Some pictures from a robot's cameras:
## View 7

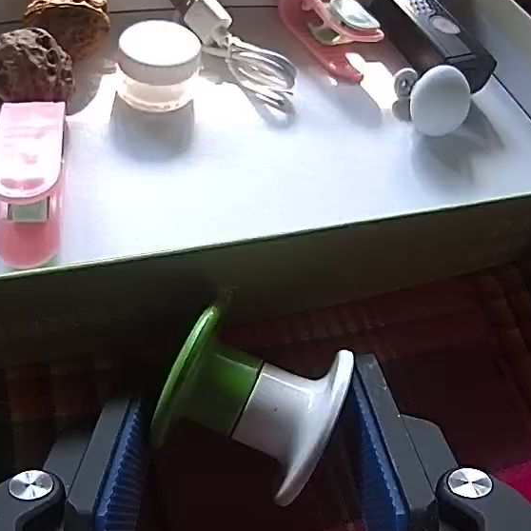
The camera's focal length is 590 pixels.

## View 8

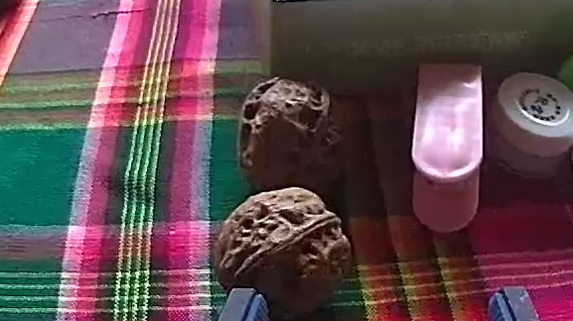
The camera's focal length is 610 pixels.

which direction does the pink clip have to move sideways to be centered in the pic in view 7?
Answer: right
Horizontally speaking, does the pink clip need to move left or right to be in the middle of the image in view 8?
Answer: left
